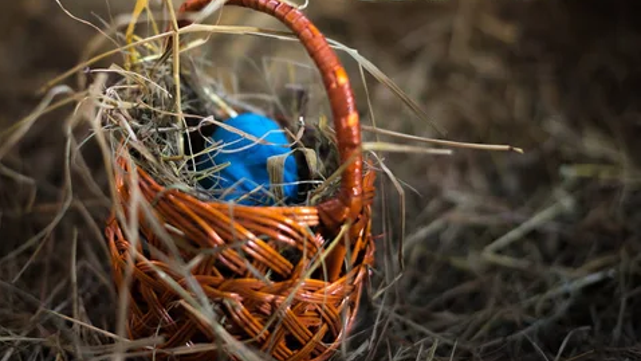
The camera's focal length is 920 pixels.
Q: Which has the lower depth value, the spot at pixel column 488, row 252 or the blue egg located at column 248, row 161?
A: The blue egg located at column 248, row 161
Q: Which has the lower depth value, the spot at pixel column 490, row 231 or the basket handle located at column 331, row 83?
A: The basket handle located at column 331, row 83
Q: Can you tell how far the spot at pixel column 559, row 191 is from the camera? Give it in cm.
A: Around 63.5 centimetres
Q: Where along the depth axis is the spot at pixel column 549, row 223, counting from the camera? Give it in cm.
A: Around 60.3 centimetres
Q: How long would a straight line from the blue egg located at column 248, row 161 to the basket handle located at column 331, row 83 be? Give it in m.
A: Around 0.074 metres
